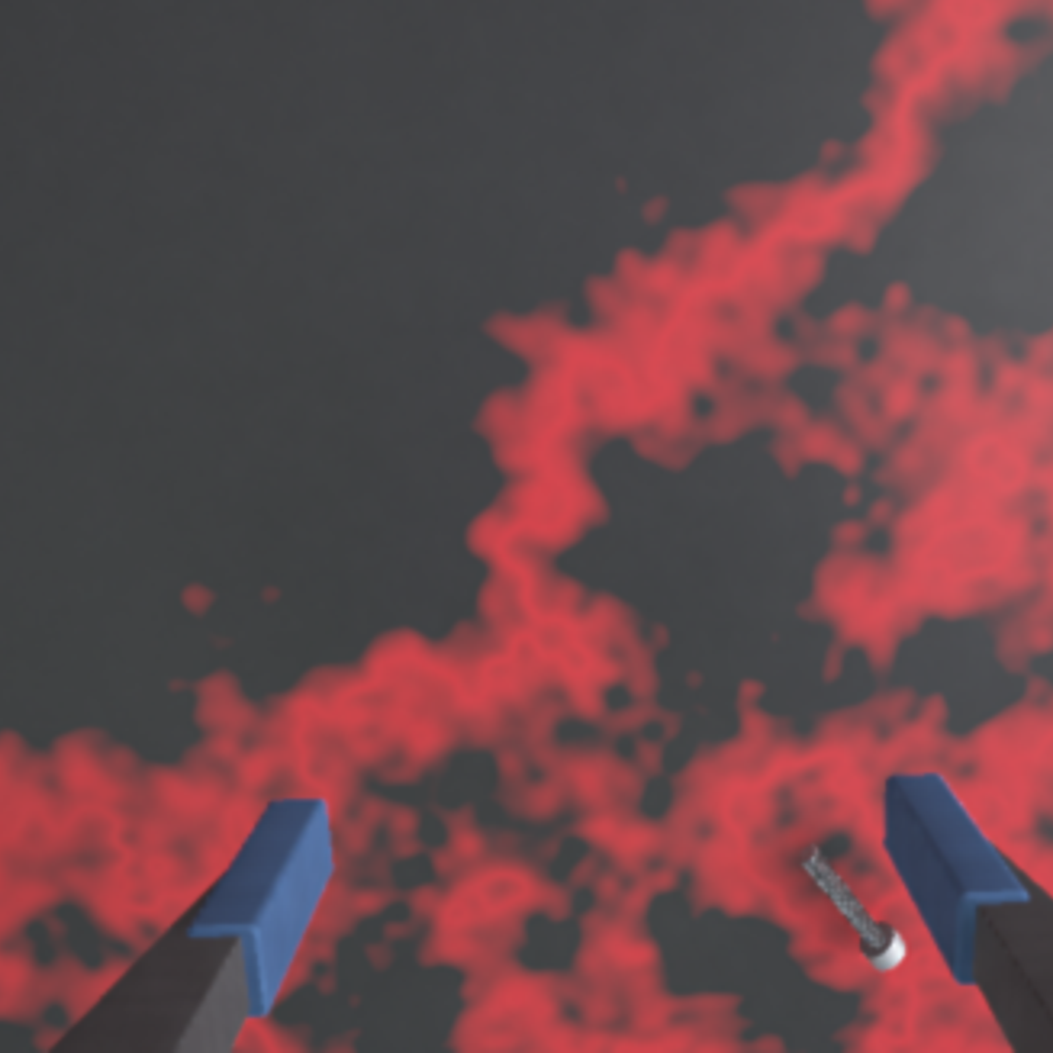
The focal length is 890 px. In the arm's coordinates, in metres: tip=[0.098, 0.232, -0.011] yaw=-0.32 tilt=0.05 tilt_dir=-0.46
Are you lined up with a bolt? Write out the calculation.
Bolt: at (854, 912)
Spot straight below the gripper: (598, 731)
Gap right in the image ≈ 0.047 m
Gap up in the image ≈ -0.037 m
Image right, in the arm's axes = (cos(yaw), sin(yaw)) = (cos(-0.32), sin(-0.32)) = (0.949, -0.315)
Image up, in the arm's axes = (-sin(yaw), cos(yaw)) = (0.315, 0.949)
Move = gap right × image right + gap up × image up = 0.047 × (0.949, -0.315) + (-0.037) × (0.315, 0.949) = (0.033, -0.050) m
New position = tip + move = (0.098, 0.232) + (0.033, -0.050) = (0.131, 0.182) m
Distance to move = √(0.033² + (-0.050)²) = 0.060 m
Lined up (within 0.02 m)? 0.060 ≥ 0.02, so no
